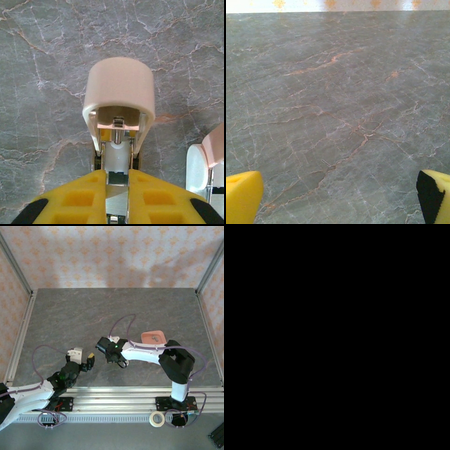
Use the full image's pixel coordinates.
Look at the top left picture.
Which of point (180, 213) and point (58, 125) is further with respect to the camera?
point (58, 125)

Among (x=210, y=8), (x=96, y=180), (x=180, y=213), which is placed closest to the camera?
(x=180, y=213)

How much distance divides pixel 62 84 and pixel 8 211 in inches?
3.74

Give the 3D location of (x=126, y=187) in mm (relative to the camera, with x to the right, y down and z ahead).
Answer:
(8, 41, 99)

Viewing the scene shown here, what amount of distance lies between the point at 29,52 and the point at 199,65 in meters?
0.110

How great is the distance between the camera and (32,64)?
0.119 metres

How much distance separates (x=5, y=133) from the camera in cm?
12.3

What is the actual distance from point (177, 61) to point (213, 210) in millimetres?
87

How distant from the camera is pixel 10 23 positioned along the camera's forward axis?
118 mm

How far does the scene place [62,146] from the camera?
0.122m

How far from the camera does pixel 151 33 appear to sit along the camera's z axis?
0.115 meters

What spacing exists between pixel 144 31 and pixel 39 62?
0.070 meters

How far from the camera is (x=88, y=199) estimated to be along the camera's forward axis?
0.071m

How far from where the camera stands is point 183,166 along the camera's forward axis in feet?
0.393

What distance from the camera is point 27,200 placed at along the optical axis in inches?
4.96

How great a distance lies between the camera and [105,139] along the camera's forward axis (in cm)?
9.4

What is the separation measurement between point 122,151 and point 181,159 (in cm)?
4.6

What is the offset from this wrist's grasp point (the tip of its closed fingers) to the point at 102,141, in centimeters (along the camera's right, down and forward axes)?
(-0.8, -1.9, 0.3)

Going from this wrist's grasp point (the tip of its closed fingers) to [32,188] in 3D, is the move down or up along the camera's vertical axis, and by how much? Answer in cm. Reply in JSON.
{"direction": "down", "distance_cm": 1.8}

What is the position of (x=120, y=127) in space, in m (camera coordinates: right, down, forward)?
(0.003, 0.005, 0.061)

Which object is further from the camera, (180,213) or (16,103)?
(16,103)

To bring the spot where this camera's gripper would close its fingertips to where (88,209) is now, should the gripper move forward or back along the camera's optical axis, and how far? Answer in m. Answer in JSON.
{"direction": "back", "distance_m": 0.035}

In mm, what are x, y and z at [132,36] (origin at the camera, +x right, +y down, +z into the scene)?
(13, -48, 115)

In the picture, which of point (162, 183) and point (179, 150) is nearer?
point (162, 183)

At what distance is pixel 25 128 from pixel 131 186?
0.274 feet

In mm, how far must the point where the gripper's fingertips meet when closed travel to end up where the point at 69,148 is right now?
44

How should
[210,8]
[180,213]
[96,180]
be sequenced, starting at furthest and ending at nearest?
[210,8] > [96,180] > [180,213]
